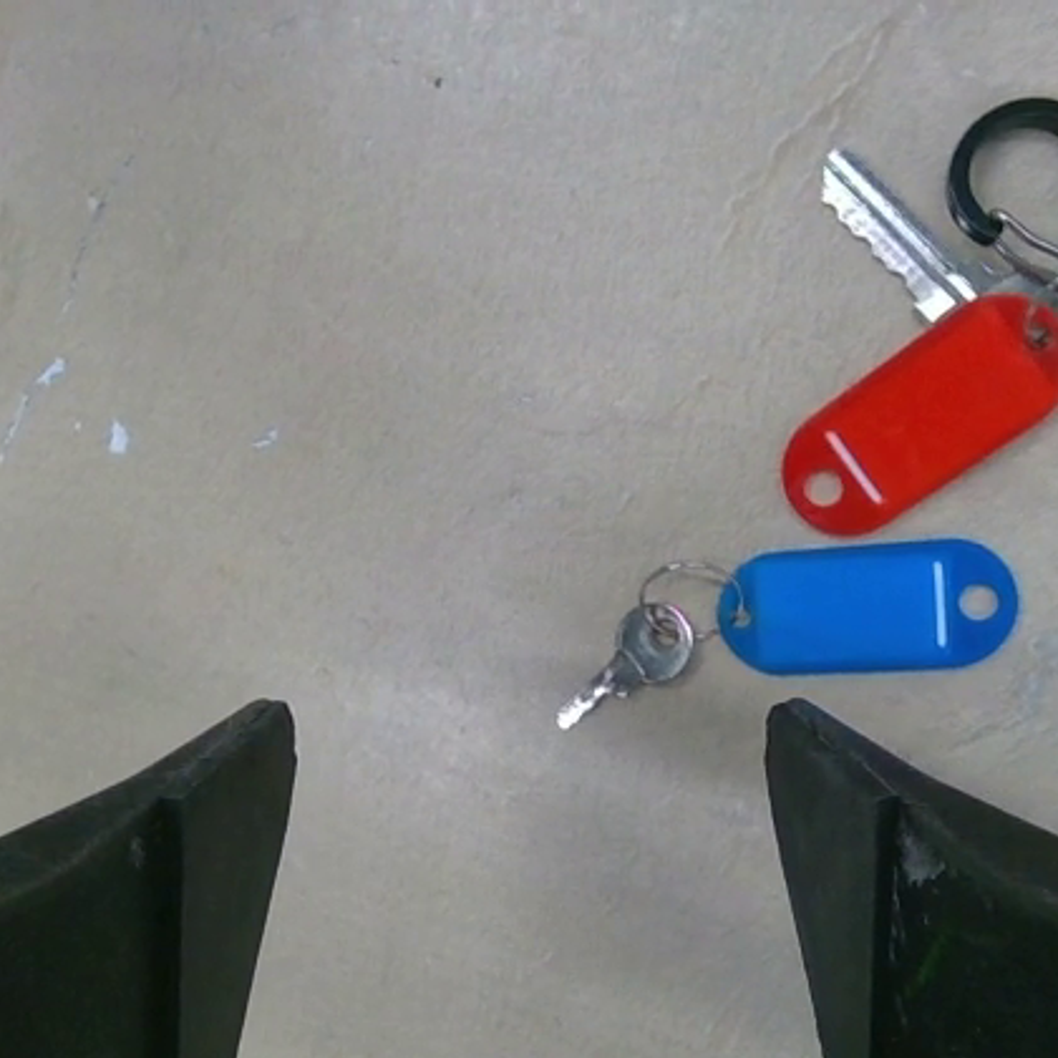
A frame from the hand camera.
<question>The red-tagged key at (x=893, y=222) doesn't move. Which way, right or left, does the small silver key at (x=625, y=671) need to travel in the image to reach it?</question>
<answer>Right.</answer>
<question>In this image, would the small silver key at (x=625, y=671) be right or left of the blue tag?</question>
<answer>Left.</answer>
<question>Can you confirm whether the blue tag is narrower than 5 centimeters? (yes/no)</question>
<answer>Yes.</answer>
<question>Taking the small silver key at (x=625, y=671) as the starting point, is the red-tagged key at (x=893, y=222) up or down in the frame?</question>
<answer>Up.</answer>
